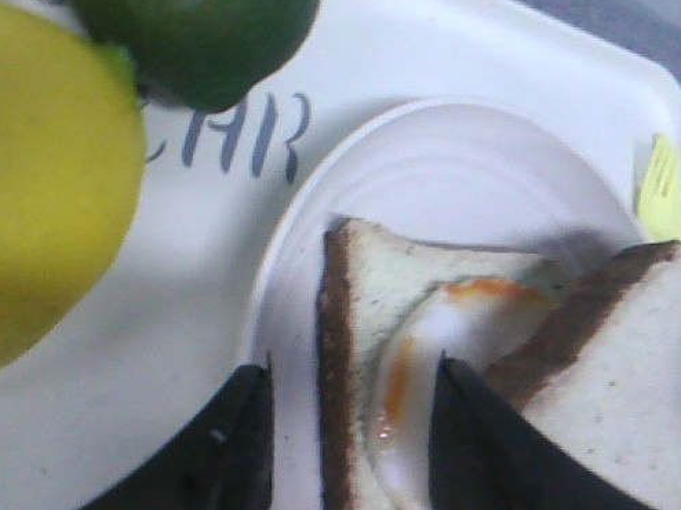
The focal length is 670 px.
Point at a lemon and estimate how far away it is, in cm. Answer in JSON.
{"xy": [26, 135], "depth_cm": 10.6}
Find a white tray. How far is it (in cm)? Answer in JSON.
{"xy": [14, 452], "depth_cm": 15.1}
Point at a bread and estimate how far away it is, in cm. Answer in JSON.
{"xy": [379, 273], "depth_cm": 19.5}
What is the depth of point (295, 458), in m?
0.19
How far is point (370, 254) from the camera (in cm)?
19.5
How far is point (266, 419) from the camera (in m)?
0.11
